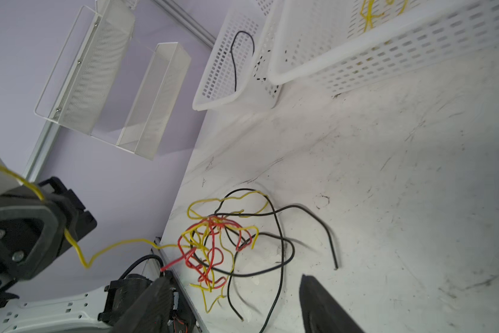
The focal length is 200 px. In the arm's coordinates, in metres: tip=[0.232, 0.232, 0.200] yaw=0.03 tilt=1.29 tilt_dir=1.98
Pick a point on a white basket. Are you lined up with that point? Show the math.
White basket: pixel (342, 56)
Going straight down, the gripper lands at: (385, 306)
Gap right in the image ≈ 0.076 m (measured in the arm's xy plane; from this camera angle, the point appears left of the landing spot)
Gap up in the image ≈ 0.180 m
Image right, in the arm's axes = (cos(yaw), sin(yaw)) = (cos(0.03), sin(0.03)) = (1.000, 0.030)
Image up, in the arm's axes = (-sin(yaw), cos(yaw)) = (-0.030, 1.000)
Move = gap right × image right + gap up × image up = 0.076 × (1.000, 0.030) + 0.180 × (-0.030, 1.000) = (0.071, 0.182) m
Goal = tip + move = (0.232, 0.232) + (0.071, 0.182) = (0.303, 0.414) m
Distance to move = √(0.071² + 0.182²) = 0.195 m
Lined up (within 0.02 m)? 0.195 ≥ 0.02, so no
